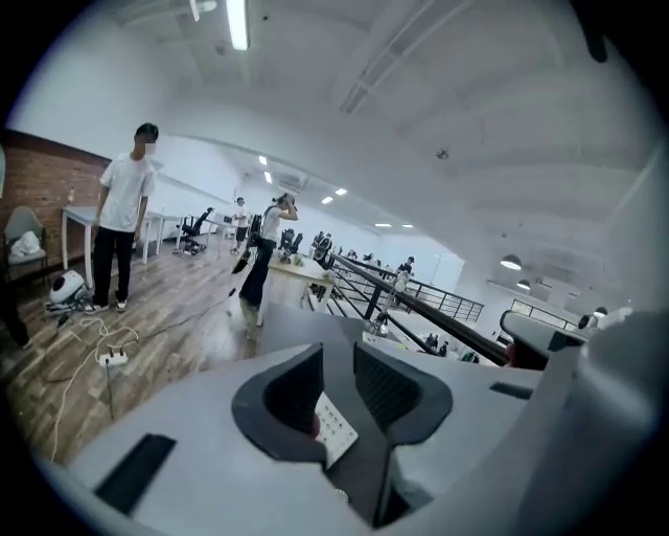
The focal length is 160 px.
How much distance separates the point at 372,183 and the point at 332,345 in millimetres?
2830

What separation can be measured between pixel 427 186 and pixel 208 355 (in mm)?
4415

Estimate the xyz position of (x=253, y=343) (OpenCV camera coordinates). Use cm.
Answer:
(-81.4, 77.6, 140.6)

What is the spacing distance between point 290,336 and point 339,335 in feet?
0.883

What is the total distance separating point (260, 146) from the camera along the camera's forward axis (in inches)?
75.94

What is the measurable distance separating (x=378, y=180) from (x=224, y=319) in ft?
10.636

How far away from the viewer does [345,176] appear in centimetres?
247.8

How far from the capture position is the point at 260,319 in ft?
5.686

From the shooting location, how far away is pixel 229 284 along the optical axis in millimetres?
2371

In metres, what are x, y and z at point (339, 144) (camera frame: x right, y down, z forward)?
(0.081, -2.040, 2.268)

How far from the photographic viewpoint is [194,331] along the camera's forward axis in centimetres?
117.5

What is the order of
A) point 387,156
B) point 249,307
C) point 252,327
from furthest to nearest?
point 387,156, point 249,307, point 252,327

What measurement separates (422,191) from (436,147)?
96.2 cm

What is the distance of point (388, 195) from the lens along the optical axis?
2.843 metres

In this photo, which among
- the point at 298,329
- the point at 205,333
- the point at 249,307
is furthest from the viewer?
the point at 249,307

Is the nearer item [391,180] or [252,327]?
[252,327]

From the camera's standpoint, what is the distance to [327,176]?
2.390 m

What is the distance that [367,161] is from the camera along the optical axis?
2.499m

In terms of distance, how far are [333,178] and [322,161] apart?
33.1 centimetres

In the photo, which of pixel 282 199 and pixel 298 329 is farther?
pixel 282 199

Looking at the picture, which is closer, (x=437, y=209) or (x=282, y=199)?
(x=282, y=199)

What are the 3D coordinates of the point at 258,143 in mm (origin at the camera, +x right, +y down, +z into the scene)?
(-1143, -1861, 1908)

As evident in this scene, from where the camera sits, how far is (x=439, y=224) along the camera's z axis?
3388 millimetres
